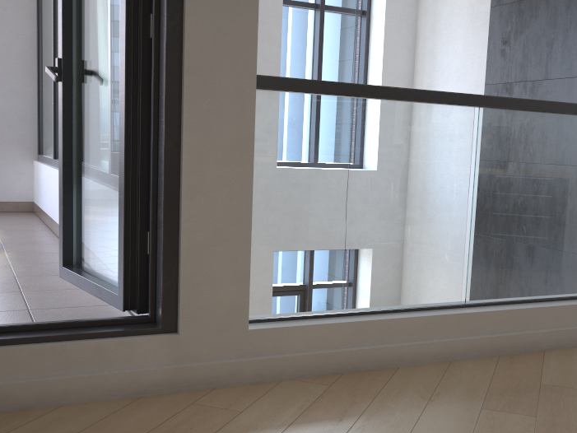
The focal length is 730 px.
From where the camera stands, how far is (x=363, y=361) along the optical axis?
2800mm

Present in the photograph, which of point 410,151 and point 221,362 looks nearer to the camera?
point 221,362

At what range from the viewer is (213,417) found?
2285 millimetres

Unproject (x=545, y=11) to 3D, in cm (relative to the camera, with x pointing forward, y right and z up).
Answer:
(638, 225, 180)

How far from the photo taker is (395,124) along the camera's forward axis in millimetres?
2869

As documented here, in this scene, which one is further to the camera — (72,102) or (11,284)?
(11,284)

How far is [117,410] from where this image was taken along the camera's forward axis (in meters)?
2.33

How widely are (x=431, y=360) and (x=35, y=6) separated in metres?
5.69

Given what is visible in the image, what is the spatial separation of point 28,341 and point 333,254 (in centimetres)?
114

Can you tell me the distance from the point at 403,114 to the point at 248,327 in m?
1.04

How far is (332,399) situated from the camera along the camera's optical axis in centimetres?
248

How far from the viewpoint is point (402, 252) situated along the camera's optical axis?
294 centimetres

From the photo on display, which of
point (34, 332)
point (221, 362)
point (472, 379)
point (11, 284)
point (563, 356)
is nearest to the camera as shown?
point (34, 332)

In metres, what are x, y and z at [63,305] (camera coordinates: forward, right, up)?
(3.31, -1.01, -0.40)

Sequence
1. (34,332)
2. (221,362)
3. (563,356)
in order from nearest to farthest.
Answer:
(34,332) → (221,362) → (563,356)

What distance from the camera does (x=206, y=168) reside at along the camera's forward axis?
2.48 metres

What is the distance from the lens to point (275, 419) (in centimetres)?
228

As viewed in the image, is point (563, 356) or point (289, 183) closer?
point (289, 183)

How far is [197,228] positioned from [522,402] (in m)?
1.28

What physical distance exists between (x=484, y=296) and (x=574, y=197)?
0.65m

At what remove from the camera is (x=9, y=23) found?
6988mm

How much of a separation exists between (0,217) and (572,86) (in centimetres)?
511

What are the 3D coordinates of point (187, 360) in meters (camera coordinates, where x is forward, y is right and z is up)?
(2.52, -0.35, -0.50)
